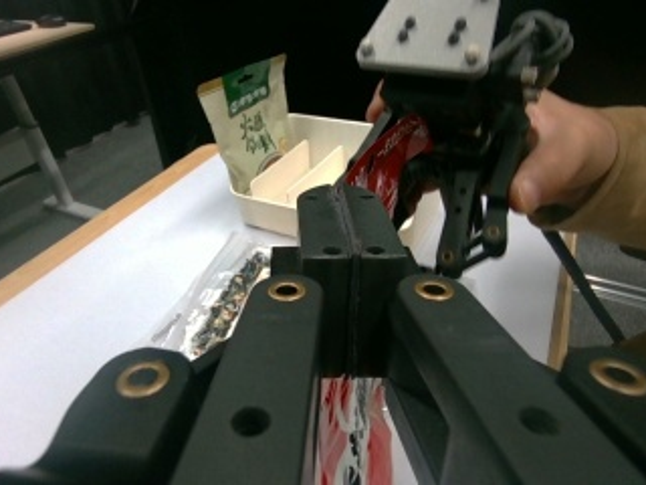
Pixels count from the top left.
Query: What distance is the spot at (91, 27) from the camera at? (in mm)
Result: Roughly 1276 millimetres from the viewpoint.
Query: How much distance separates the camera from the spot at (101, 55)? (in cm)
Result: I'd estimate 238.4 centimetres.
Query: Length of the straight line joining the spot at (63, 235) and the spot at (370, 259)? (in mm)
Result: I'd say 1990 millimetres.
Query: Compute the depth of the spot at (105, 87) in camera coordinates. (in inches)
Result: Somewhere near 96.7 inches.
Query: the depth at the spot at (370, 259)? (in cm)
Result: 8.4 centimetres, roughly.
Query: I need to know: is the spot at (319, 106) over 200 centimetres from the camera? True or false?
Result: False
